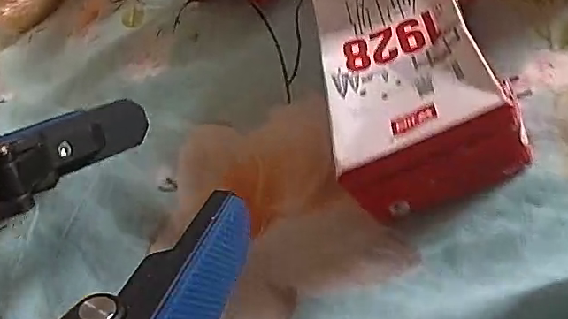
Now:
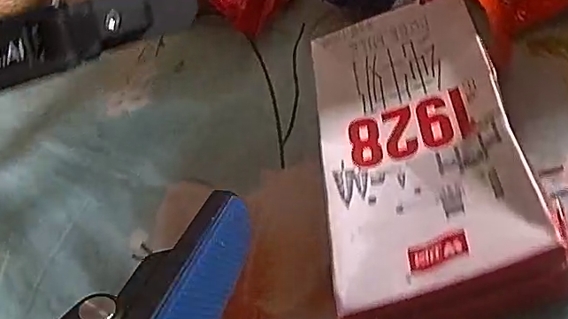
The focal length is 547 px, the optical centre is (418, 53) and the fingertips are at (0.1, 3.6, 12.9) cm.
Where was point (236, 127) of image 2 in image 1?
[247, 77]
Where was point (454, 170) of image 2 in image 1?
[425, 66]
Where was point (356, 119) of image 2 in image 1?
[349, 40]
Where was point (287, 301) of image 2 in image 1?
[294, 202]
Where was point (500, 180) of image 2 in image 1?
[460, 67]
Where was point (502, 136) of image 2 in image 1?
[461, 36]
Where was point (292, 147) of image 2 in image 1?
[296, 85]
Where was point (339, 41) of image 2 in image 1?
out of view
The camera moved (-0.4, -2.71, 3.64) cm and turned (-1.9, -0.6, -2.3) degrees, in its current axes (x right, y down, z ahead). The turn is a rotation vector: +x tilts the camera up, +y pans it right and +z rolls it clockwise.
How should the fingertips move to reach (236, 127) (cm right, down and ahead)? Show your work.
Match in image 1: (247, 77)
Lens distortion: small
Corrected for the turn = (247, 77) rotated by (1.9, 0.6, 2.3) degrees = (253, 52)
Parallax in y = 52 − 127 = -75 px
Pixels from centre = 52 − 53 = -1 px
Depth = (focal length × move down − pixels from centre × move ahead) ÷ parallax = (547 × (-2.71) − (-1) × 3.64) ÷ (-75) = (-1482.37 − (-3.64)) ÷ (-75) = -1478.73 ÷ (-75) = 19.7 cm
Right of the camera ≈ -6.8 cm
Down from the camera ≈ 2.8 cm
From the fingertips = (right, down, depth) − fingertips = (-6.8, 2.8, 19.7) − (0.1, 3.6, 12.9) = (-6.9, -0.8, 6.8) cm
If I closed now, would that point be between the fingertips? no
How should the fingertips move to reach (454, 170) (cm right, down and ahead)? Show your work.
Match in image 1: (425, 66)
Lens distortion: small
Corrected for the turn = (425, 66) rotated by (1.9, 0.6, 2.3) degrees = (431, 48)
Parallax in y = 48 − 170 = -122 px
Pixels from centre = 48 − 53 = -5 px
Depth = (focal length × move down − pixels from centre × move ahead) ÷ parallax = (547 × (-2.71) − (-5) × 3.64) ÷ (-122) = (-1482.37 − (-18.2)) ÷ (-122) = -1464.17 ÷ (-122) = 12.0 cm
Right of the camera = (x − centre x) × depth ÷ focal length = (454 − 418) × 12.0 ÷ 547 = 0.8 cm
Down from the camera = (y − centre y) × depth ÷ focal length = (170 − 53) × 12.0 ÷ 547 = 2.6 cm
From the fingertips = (right, down, depth) − fingertips = (0.8, 2.6, 12.0) − (0.1, 3.6, 12.9) = (0.7, -1.0, -0.9) cm
If I closed now, would that point be between the fingertips? maybe
